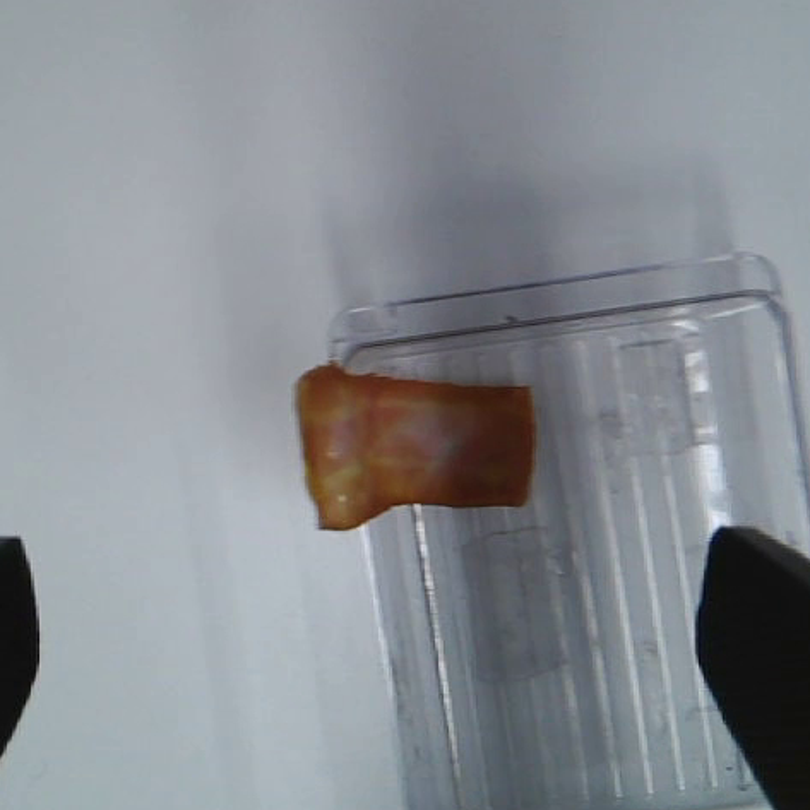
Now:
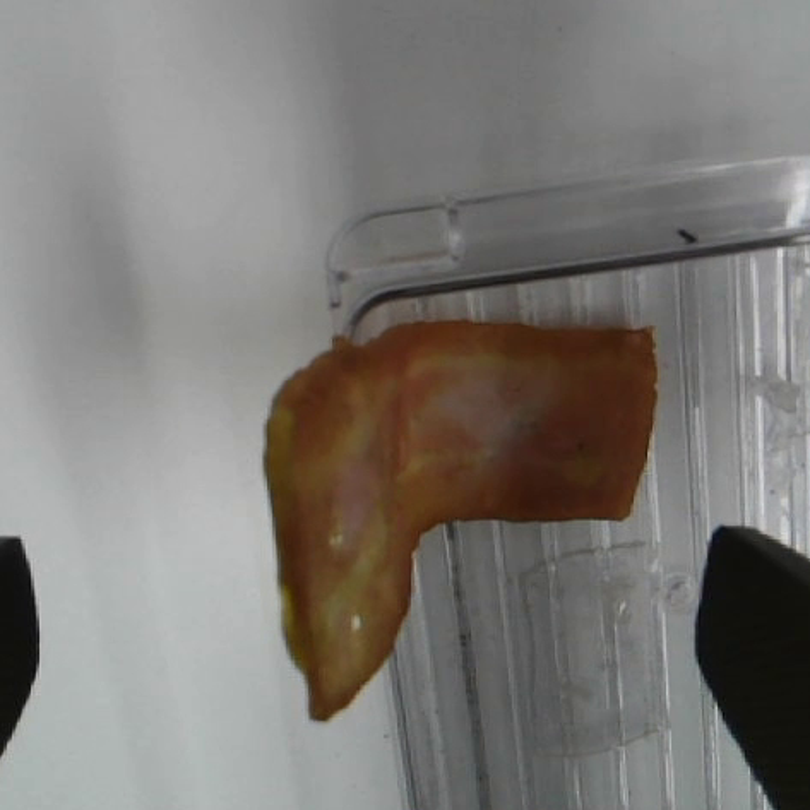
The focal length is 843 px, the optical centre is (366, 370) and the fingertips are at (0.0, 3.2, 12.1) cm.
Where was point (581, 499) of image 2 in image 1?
[494, 492]
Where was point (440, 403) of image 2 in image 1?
[402, 428]
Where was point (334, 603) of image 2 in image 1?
[331, 480]
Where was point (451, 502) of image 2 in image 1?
[411, 489]
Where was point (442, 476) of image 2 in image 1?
[405, 472]
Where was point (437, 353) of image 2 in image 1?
[399, 397]
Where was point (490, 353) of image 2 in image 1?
[432, 400]
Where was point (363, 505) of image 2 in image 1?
[345, 445]
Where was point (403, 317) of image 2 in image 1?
[377, 371]
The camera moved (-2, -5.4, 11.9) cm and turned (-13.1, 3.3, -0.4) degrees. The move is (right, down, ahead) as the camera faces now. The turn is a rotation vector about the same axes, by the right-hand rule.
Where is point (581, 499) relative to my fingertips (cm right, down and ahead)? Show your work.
In image 1: (494, 492)
Lens distortion: small
With the camera's turn undone = (494, 492) rotated by (13.1, -3.3, 0.4) degrees = (444, 299)
Shift in y = 299 − 499 = -200 px
Pixels from centre = 299 − 370 = -71 px
Depth = (focal length × move down − pixels from centre × move ahead) / shift = (843 × (-5.4) − (-71) × 11.9) / (-200) = (-4552.2 − (-844.9)) / (-200) = -3707.3 / (-200) = 18.5 cm
Right of the camera = (x − centre x) × depth / focal length = (581 − 366) × 18.5 / 843 = 4.7 cm
Down from the camera = (y − centre y) × depth / focal length = (499 − 370) × 18.5 / 843 = 2.8 cm
From the fingertips = (right, down, depth) − fingertips = (4.7, 2.8, 18.5) − (0.0, 3.2, 12.1) = (4.7, -0.4, 6.4) cm
Would closing now pinch that exact spot? no
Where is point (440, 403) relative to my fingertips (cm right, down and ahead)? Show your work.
In image 1: (402, 428)
Lens distortion: small
With the camera's turn undone = (402, 428) rotated by (13.1, -3.3, 0.4) degrees = (354, 234)
Shift in y = 234 − 403 = -169 px
Pixels from centre = 234 − 370 = -136 px
Depth = (focal length × move down − pixels from centre × move ahead) / shift = (843 × (-5.4) − (-136) × 11.9) / (-169) = (-4552.2 − (-1618.4)) / (-169) = -2933.8 / (-169) = 17.4 cm
Right of the camera = (x − centre x) × depth / focal length = (440 − 366) × 17.4 / 843 = 1.5 cm
Down from the camera = (y − centre y) × depth / focal length = (403 − 370) × 17.4 / 843 = 0.7 cm
From the fingertips = (right, down, depth) − fingertips = (1.5, 0.7, 17.4) − (0.0, 3.2, 12.1) = (1.5, -2.5, 5.3) cm
Would closing now pinch that exact spot? no
